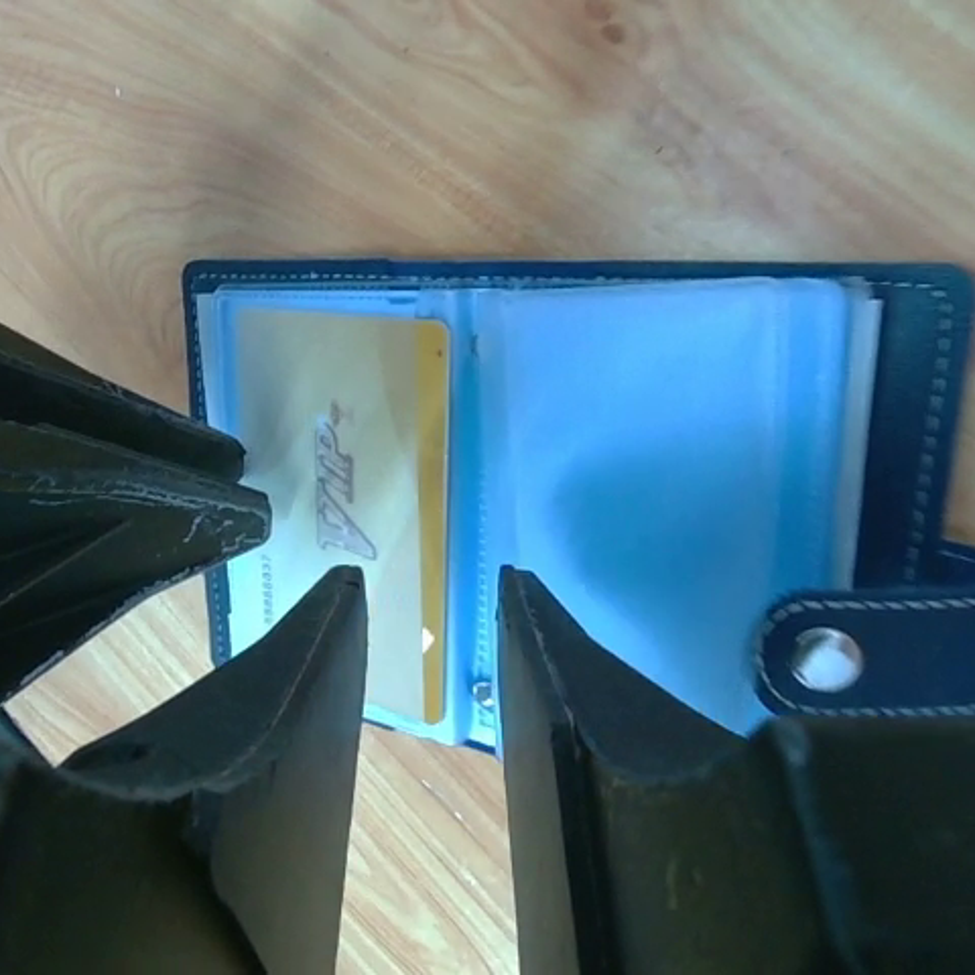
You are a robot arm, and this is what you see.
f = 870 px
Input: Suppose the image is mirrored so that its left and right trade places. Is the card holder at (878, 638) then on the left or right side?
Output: left
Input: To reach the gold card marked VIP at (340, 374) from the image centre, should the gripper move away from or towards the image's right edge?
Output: away from
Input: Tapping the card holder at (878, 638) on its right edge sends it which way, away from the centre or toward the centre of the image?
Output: toward the centre
